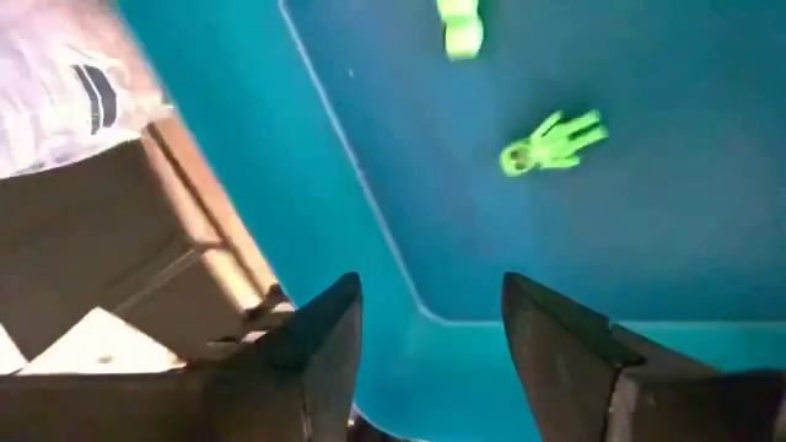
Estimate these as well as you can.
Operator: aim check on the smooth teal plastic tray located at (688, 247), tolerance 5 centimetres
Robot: no
